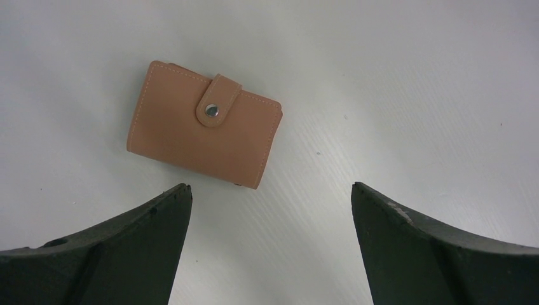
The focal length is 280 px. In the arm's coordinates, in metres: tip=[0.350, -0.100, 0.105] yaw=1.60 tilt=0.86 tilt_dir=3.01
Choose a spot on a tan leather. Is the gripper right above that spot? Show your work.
Tan leather: pixel (219, 145)
Where the gripper would land: (255, 173)
Error right in the picture ≈ -0.027 m
Error up in the picture ≈ 0.022 m
Picture right, in the arm's axes = (cos(yaw), sin(yaw)) = (cos(1.60), sin(1.60)) = (-0.029, 1.000)
Picture up, in the arm's axes = (-sin(yaw), cos(yaw)) = (-1.000, -0.029)
Move = error right × picture right + error up × picture up = -0.027 × (-0.029, 1.000) + 0.022 × (-1.000, -0.029) = (-0.021, -0.028) m
Goal = tip + move = (0.350, -0.100) + (-0.021, -0.028) = (0.329, -0.128) m
Distance to move = √((-0.021)² + (-0.028)²) = 0.035 m
Lined up (within 0.02 m)? 0.035 ≥ 0.02, so no
